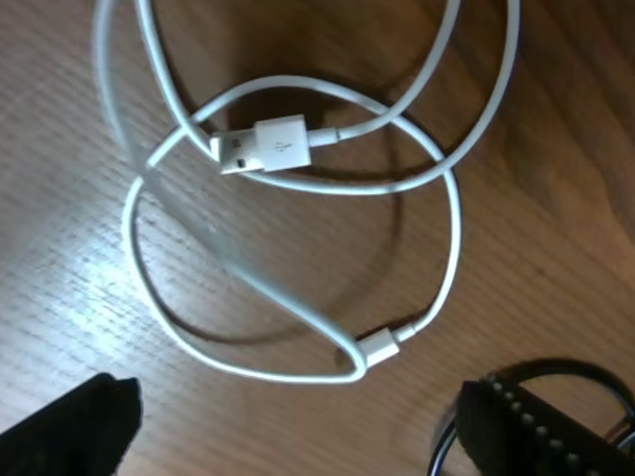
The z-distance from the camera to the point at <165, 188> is 14 cm.
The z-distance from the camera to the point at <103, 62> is 12 cm.
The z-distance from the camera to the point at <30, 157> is 13 cm.
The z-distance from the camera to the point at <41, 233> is 14 cm.
